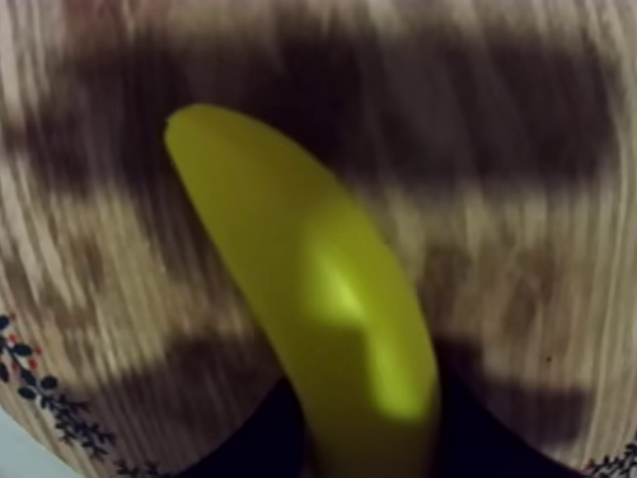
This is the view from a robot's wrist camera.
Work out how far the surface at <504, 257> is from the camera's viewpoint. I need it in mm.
Estimated at 125 mm.
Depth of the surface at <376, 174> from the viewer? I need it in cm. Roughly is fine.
Close to 12 cm.
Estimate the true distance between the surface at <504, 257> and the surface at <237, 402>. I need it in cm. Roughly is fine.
About 9 cm, straight-line.
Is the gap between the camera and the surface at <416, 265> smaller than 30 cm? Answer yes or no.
yes
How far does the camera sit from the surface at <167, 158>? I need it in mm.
Its depth is about 123 mm.
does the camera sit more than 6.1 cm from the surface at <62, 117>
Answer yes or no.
yes
